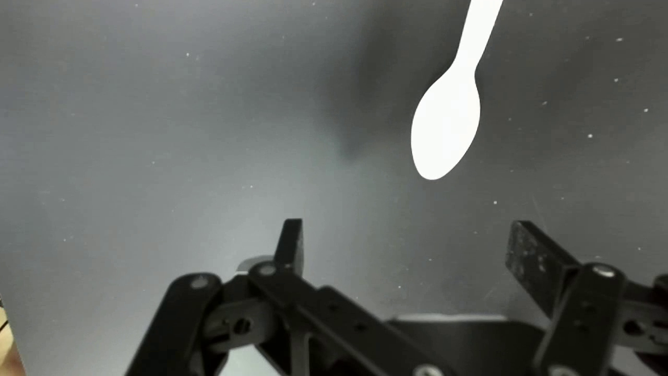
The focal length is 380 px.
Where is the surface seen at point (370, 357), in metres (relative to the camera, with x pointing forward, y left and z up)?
(0.074, -0.007, -0.032)

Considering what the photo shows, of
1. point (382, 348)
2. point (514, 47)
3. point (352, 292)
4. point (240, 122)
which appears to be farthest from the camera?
point (352, 292)

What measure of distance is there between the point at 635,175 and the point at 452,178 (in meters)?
0.096

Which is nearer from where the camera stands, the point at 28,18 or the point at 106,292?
the point at 28,18

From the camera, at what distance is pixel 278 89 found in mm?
197

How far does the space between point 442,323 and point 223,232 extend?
6.96 inches

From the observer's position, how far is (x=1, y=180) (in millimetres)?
240

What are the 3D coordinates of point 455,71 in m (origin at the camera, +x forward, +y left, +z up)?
(0.184, -0.057, 0.057)

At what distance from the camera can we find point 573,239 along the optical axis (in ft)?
0.746

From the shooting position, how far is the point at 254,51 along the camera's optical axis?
0.623ft

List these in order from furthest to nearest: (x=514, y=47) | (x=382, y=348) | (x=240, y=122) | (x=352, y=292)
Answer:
(x=352, y=292) → (x=240, y=122) → (x=514, y=47) → (x=382, y=348)

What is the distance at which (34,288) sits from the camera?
284 mm

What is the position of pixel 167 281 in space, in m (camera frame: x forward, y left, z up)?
(0.268, 0.118, -0.064)

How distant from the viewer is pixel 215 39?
18.9 centimetres

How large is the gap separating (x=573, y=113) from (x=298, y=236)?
15.3 cm

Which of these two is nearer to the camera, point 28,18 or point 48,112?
point 28,18

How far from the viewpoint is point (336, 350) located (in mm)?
82

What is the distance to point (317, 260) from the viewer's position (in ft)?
0.814

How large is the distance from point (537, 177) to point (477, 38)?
0.084m

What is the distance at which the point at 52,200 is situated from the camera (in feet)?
0.797

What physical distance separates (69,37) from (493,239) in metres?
0.257

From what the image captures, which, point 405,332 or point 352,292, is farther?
point 352,292

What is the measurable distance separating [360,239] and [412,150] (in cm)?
6.6
